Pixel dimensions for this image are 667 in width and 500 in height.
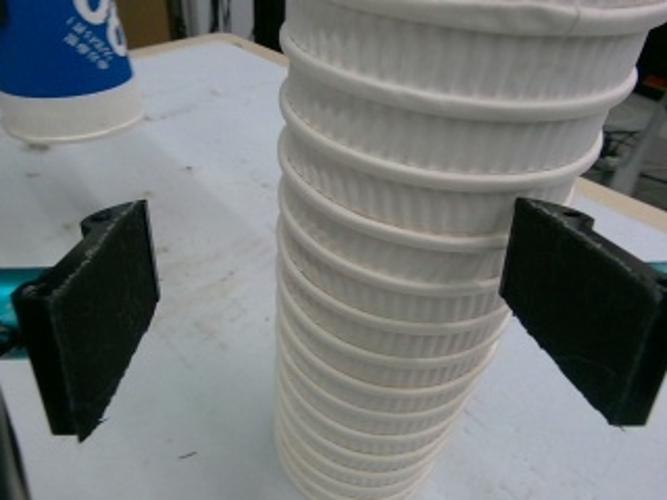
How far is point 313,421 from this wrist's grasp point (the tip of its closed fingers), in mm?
76

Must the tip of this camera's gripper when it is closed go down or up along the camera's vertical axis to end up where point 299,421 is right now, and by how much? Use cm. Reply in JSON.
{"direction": "down", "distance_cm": 6.0}

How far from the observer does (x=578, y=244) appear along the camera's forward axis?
3.17 inches

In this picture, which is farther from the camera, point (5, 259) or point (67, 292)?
point (5, 259)

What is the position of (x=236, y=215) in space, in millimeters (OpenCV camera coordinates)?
(-79, -28, 361)

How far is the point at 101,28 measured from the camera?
0.707 ft

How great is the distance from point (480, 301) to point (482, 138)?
1.66 inches

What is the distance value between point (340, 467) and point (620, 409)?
12.0 centimetres

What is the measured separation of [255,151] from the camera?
44.4 cm

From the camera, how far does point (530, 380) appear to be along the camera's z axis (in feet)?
0.89

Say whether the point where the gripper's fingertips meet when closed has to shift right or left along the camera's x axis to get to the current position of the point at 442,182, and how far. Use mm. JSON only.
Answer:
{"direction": "right", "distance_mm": 23}

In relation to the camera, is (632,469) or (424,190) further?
(632,469)

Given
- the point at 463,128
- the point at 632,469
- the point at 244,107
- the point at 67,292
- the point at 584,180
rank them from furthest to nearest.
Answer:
the point at 244,107 > the point at 584,180 > the point at 632,469 > the point at 463,128 > the point at 67,292

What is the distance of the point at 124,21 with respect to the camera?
5.826 ft

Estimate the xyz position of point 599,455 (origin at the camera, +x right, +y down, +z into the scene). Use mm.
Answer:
(133, 104, 240)

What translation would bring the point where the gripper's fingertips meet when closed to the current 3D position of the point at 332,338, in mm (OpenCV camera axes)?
(1, 19, 19)

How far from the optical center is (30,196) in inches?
14.01

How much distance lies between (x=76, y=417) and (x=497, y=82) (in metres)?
0.09

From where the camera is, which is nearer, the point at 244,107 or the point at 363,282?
the point at 363,282

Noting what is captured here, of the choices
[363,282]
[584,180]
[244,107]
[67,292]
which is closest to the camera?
[67,292]

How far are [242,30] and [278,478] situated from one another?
1548 mm

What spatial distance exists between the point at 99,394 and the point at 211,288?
0.740 feet

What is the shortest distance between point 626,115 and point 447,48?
2662 millimetres

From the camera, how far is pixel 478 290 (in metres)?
0.10

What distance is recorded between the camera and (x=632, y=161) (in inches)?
65.62

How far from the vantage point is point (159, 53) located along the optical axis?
63.9 cm

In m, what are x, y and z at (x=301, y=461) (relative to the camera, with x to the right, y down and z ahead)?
(-0.014, 0.090, 0.191)
